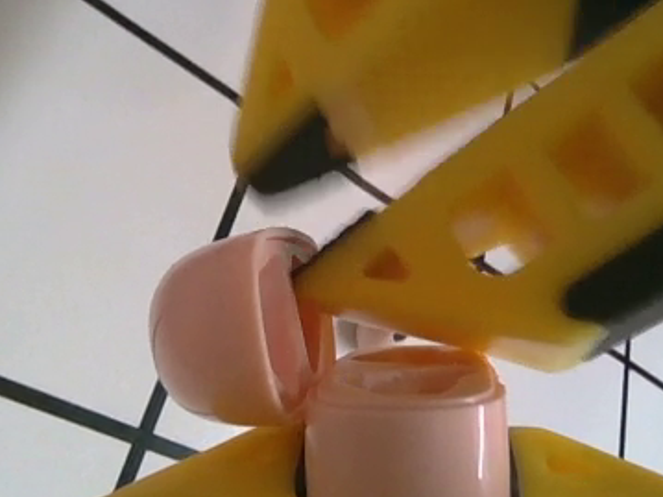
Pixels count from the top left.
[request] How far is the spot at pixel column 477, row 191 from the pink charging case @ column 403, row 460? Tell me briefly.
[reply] It comes to 3.0 centimeters.
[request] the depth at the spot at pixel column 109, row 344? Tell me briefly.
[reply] 18.6 centimeters, roughly.
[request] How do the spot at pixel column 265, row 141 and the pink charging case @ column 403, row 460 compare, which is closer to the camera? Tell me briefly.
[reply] It's the pink charging case @ column 403, row 460.
